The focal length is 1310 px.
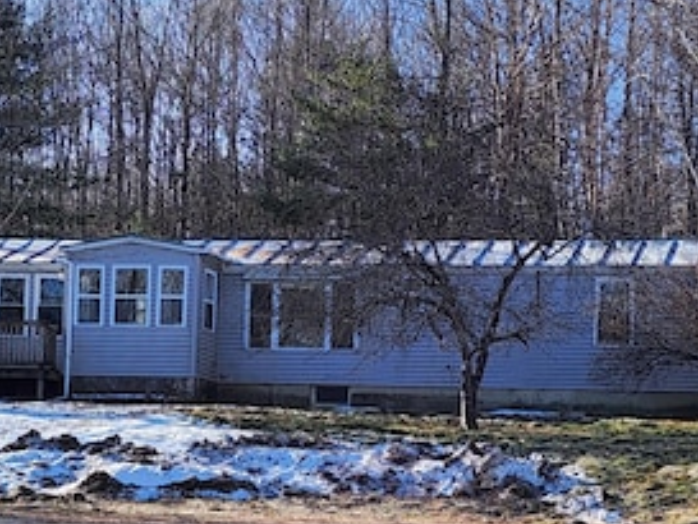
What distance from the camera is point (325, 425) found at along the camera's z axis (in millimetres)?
18928

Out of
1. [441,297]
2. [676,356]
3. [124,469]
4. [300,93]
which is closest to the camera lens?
[124,469]

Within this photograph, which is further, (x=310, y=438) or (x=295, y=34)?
(x=295, y=34)

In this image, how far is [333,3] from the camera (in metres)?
39.1

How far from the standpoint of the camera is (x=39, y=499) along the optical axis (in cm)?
1502

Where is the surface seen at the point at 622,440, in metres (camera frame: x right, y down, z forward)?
(3.68, 2.43, 17.86)

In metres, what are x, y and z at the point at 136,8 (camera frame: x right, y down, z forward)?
(-6.39, -7.56, 39.72)

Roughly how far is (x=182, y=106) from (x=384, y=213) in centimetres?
2115

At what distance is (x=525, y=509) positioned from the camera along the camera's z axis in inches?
578

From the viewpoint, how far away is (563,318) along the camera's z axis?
78.9 ft

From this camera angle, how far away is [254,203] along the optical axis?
33.9 m

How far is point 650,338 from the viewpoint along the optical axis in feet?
77.3

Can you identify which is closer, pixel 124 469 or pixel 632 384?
pixel 124 469

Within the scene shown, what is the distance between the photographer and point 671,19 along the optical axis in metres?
35.0

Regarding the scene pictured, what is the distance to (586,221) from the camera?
98.5 ft

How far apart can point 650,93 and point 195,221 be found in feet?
43.7

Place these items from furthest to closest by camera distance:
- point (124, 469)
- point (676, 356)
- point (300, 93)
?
point (300, 93)
point (676, 356)
point (124, 469)

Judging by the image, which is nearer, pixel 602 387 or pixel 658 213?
pixel 602 387

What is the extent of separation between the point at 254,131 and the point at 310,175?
799cm

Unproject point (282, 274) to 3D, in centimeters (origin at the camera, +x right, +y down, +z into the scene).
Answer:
(-127, 25, 2493)

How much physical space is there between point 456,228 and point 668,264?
5.82 meters

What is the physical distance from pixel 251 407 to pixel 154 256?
12.1 ft

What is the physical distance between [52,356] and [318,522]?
12839 mm
